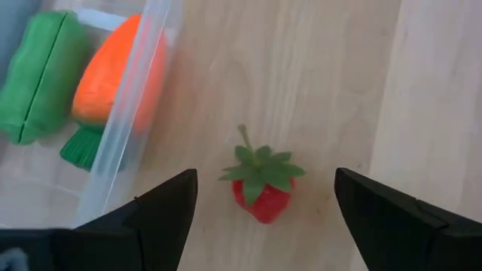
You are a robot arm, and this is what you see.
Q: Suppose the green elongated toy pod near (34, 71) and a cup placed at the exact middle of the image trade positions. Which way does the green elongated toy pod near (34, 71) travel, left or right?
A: right
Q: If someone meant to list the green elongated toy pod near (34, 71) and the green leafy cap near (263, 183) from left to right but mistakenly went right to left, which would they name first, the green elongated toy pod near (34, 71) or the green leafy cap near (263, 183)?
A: the green leafy cap
